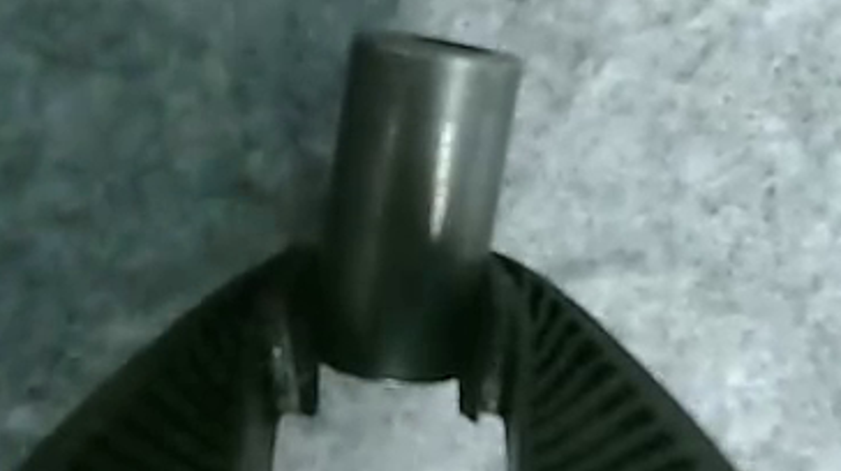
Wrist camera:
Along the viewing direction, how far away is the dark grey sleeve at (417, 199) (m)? 0.111 metres.
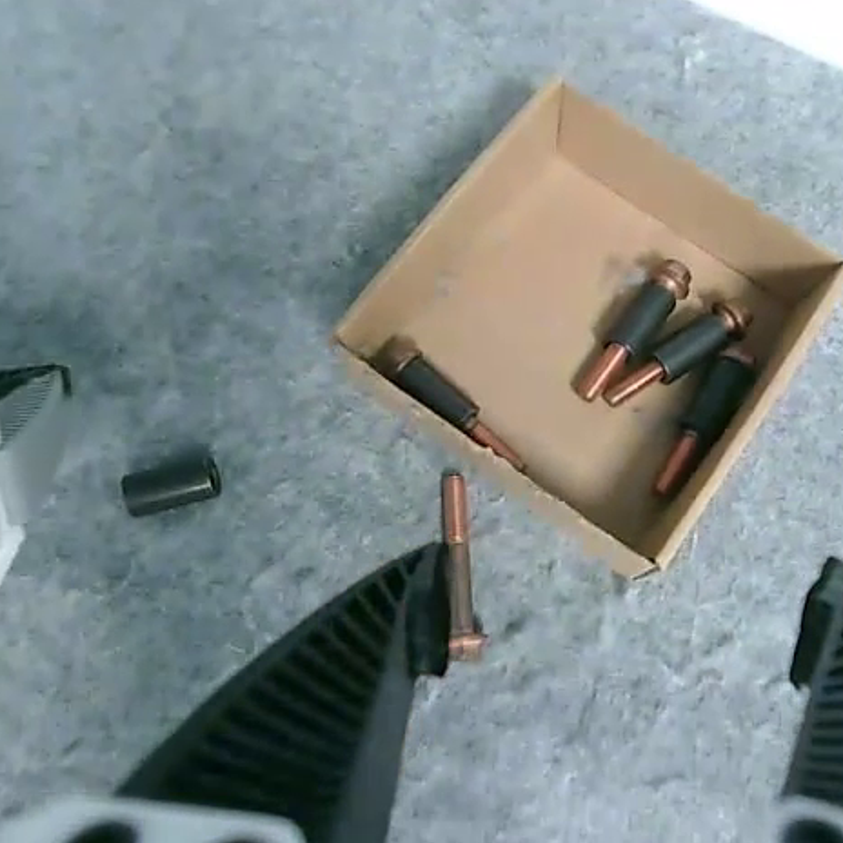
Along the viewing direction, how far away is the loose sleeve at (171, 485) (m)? 0.333 metres.
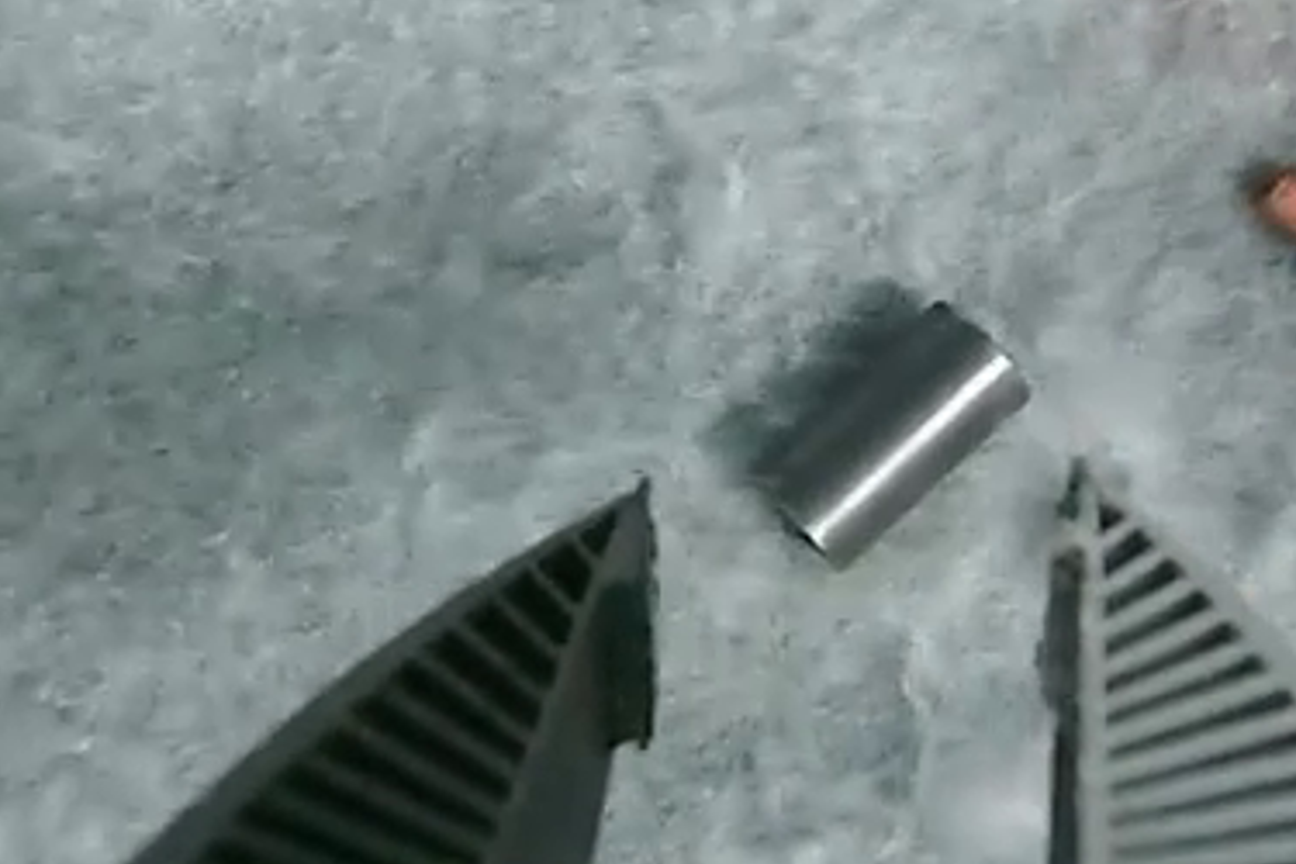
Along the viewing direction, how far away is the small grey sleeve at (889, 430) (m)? 0.193 metres.
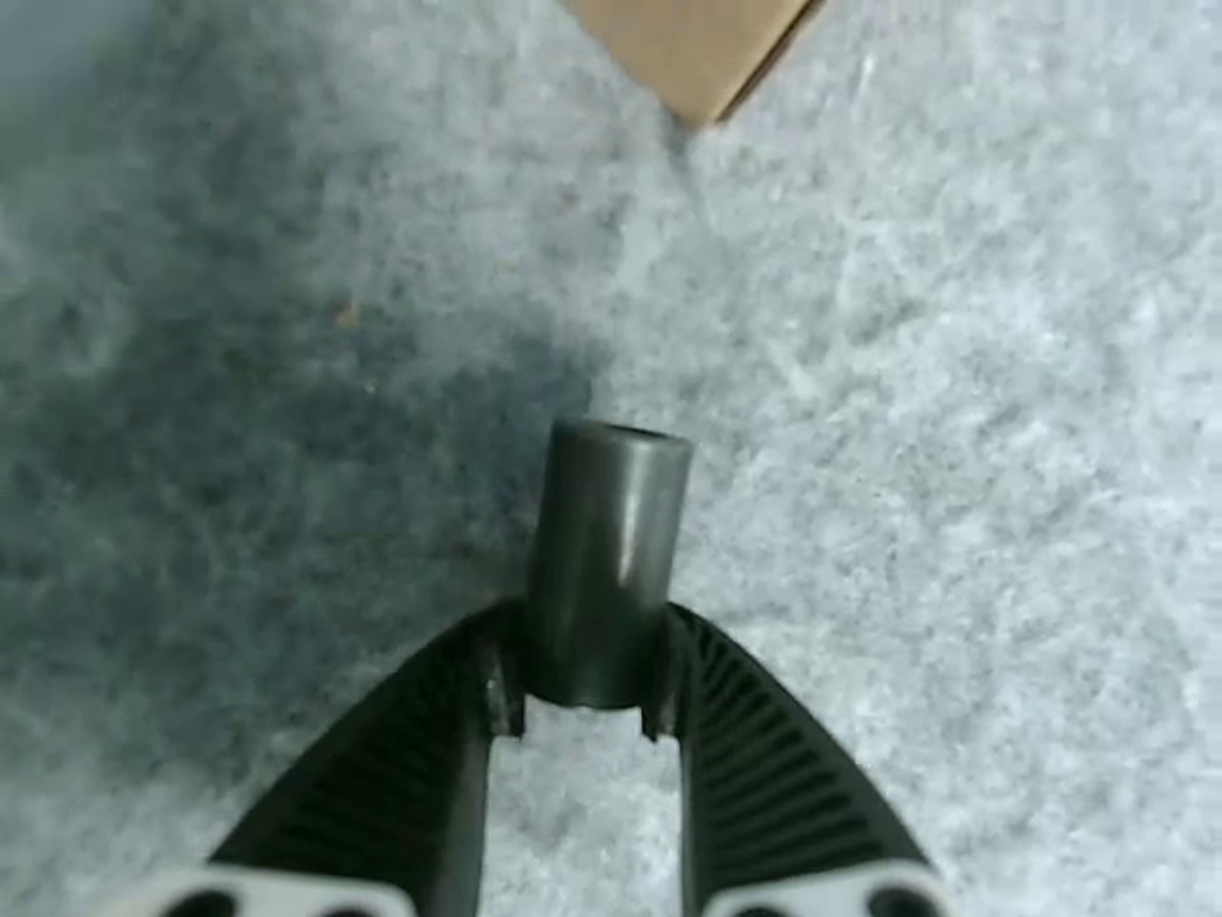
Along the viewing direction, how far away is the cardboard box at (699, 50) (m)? 0.131 metres.
